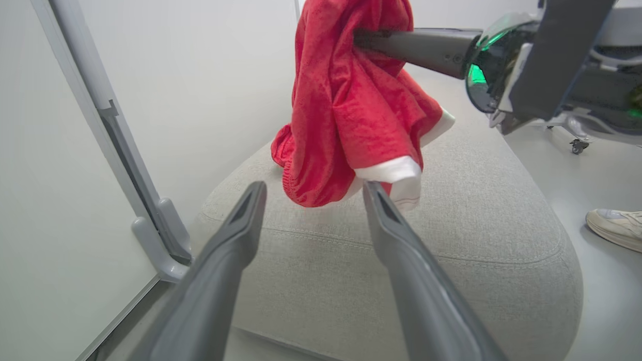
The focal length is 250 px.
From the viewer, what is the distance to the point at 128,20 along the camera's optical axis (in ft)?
1.72

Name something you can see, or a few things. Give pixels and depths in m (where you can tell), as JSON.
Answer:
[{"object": "grey frame leg", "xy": [157, 225], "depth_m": 0.649}, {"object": "shoe", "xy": [619, 228]}]

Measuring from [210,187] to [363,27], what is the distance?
0.77 meters

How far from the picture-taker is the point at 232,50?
855 mm

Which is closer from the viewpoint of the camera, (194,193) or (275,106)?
(194,193)

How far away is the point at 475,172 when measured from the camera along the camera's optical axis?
358 mm

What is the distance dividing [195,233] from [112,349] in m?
0.43

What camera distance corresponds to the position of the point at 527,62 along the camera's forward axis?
10.9cm

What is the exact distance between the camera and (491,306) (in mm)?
259

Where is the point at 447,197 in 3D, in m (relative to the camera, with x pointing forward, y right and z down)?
(0.323, 0.162, 0.021)

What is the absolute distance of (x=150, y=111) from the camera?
0.60 m

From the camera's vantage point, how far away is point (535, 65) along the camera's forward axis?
0.11 m

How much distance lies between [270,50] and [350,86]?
107.6 centimetres

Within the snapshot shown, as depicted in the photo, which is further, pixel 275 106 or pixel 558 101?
pixel 275 106

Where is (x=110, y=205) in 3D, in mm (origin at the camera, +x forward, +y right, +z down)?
(531, -450, 54)

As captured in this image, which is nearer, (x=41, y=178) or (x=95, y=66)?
(x=41, y=178)

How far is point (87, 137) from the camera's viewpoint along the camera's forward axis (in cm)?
47.6

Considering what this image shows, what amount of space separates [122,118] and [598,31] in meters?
0.71
